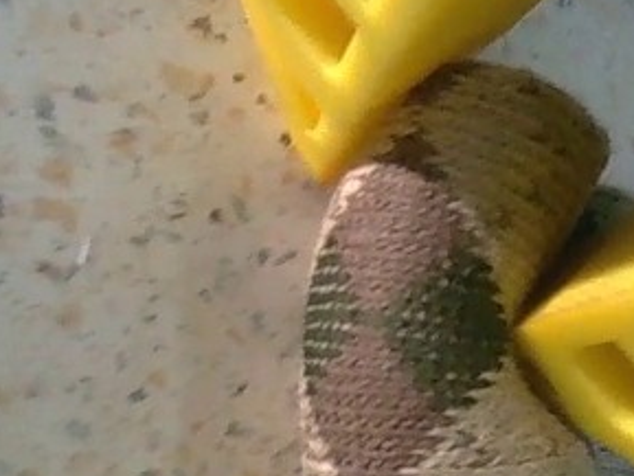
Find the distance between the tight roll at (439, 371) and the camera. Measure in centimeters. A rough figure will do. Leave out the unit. 8
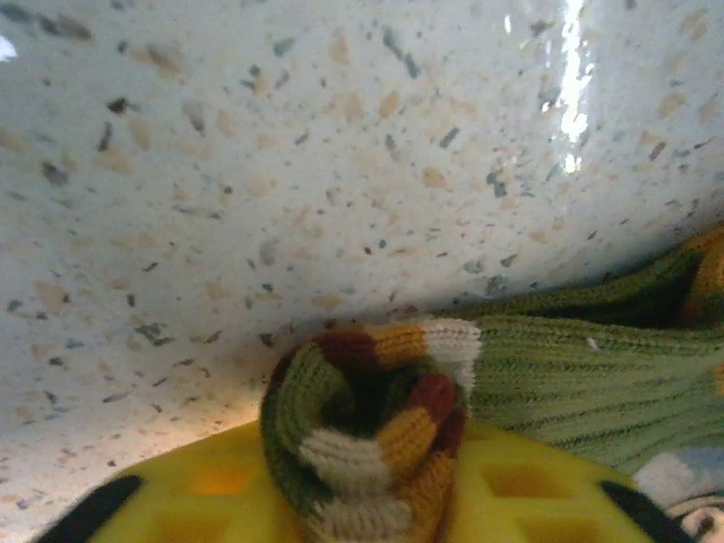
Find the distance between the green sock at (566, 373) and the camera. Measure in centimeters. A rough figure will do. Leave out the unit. 9
